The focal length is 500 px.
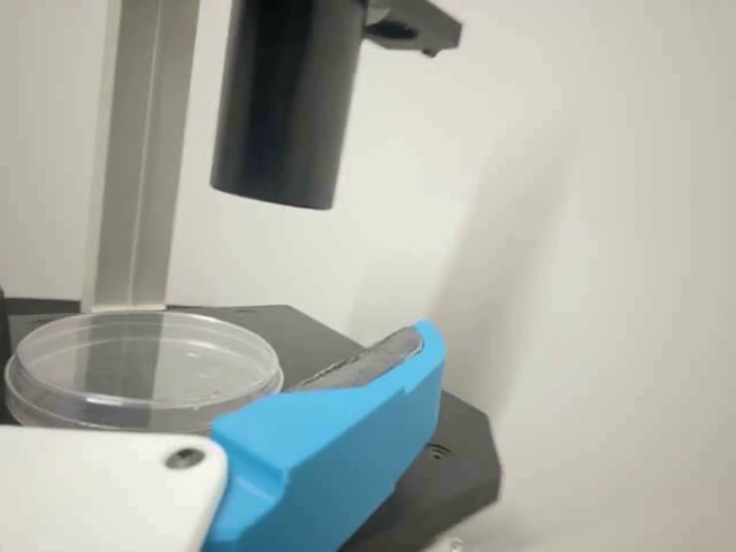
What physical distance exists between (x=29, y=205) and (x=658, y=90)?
0.684 metres

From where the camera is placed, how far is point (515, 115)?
12.63 inches

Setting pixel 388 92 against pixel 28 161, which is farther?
pixel 28 161

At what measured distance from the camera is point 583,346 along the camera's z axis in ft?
0.999

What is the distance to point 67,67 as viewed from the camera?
574 millimetres

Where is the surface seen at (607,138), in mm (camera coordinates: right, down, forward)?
(136, -78, 288)

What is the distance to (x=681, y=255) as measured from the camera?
10.60 inches

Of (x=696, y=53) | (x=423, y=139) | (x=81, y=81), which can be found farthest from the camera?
(x=81, y=81)

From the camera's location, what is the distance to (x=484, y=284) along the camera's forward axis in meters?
0.344

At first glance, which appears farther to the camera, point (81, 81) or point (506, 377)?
point (81, 81)

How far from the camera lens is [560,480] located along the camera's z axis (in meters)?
0.317

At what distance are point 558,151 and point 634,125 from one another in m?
0.042

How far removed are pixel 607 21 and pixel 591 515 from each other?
0.950 ft

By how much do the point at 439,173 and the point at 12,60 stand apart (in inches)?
21.08

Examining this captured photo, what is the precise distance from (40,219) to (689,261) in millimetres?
693

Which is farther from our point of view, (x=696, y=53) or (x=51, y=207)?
(x=51, y=207)

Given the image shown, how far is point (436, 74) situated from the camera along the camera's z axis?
0.353 m

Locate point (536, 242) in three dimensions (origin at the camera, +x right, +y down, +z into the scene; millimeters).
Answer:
(107, -21, 320)

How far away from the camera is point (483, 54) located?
0.330 metres

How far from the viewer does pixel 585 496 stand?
1.014ft

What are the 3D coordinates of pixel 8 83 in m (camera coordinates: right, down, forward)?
(-0.416, -0.222, 0.585)

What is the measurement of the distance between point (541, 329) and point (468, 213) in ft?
0.303

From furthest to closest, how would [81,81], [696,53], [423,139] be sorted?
[81,81] → [423,139] → [696,53]
